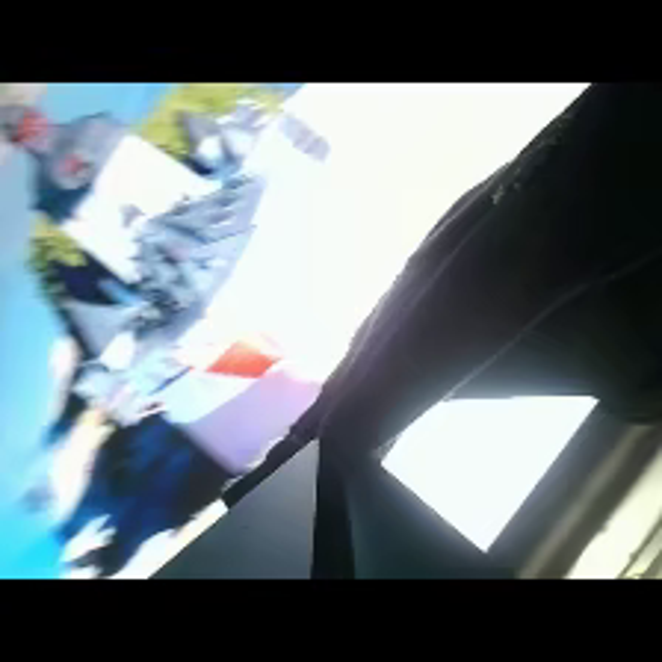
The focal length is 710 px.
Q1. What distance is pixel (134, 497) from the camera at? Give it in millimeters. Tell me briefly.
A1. Estimated at 607 mm.

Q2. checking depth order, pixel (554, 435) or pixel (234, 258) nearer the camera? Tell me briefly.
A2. Closer: pixel (554, 435)

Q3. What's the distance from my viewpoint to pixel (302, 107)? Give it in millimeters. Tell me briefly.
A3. The camera is 607 mm from pixel (302, 107).

